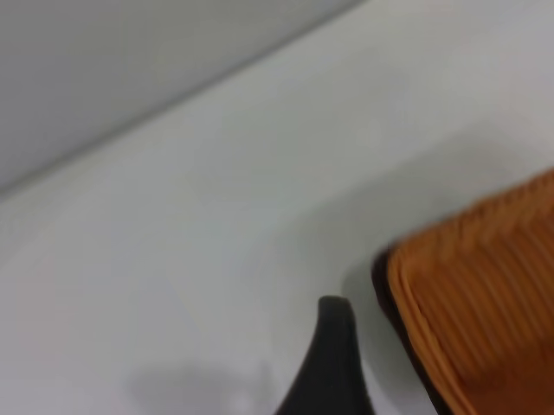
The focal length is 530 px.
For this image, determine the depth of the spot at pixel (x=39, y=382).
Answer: About 21.4 in.
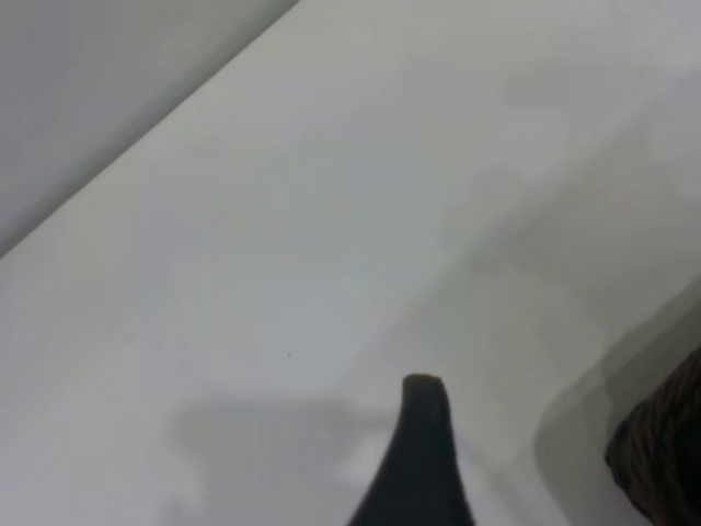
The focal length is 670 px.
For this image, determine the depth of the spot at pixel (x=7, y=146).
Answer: About 15.2 in.
